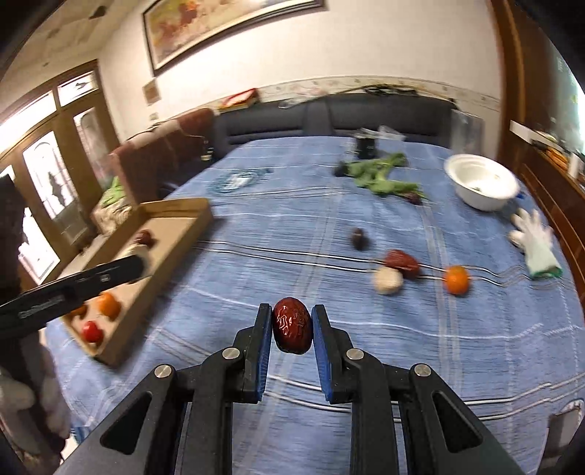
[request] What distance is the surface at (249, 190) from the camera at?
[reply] About 44.4 cm
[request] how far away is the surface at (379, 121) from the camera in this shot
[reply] About 104.8 cm
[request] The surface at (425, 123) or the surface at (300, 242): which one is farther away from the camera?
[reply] The surface at (425, 123)
